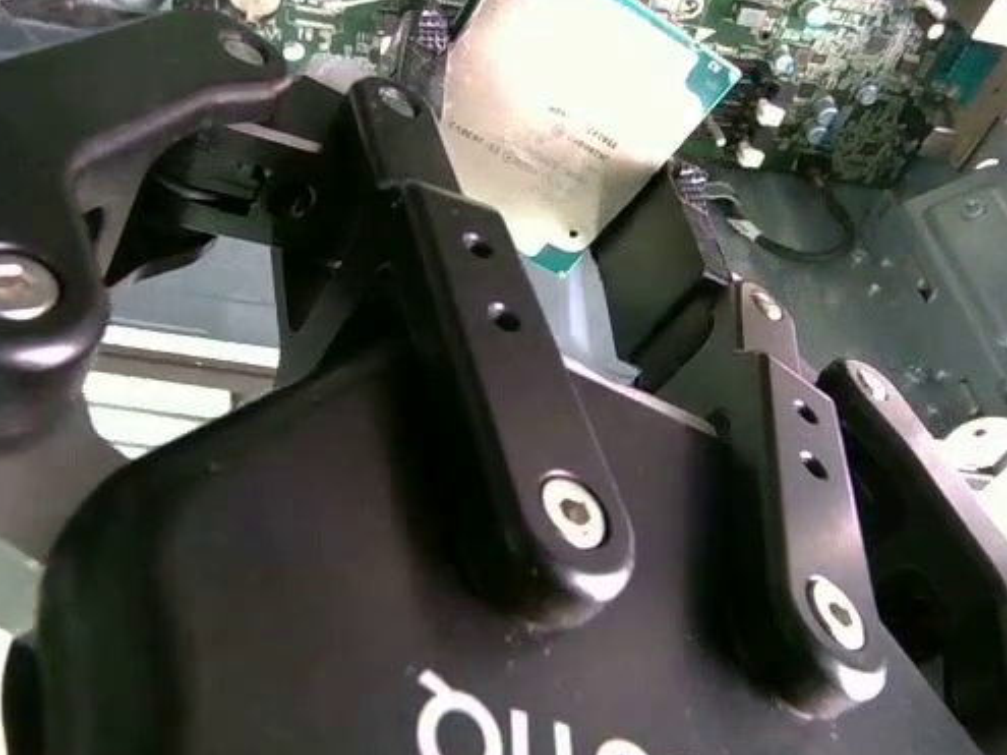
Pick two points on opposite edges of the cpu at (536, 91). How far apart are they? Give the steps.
True size ≈ 4.5 cm
Edges: (456, 32), (650, 175)
Size in the image = √((650 - 456)² + (175 - 32)²) = 241 px
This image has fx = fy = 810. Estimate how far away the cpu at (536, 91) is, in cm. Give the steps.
Depth = focal length × true size / size in the image = 810 × 4.5 / 241 = 15.1 cm
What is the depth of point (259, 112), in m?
0.105
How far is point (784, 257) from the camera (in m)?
0.309
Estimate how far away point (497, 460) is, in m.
0.068
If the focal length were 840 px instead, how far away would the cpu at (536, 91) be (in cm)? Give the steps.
Depth = focal length × true size / size in the image = 840 × 4.5 / 241 = 15.7 cm
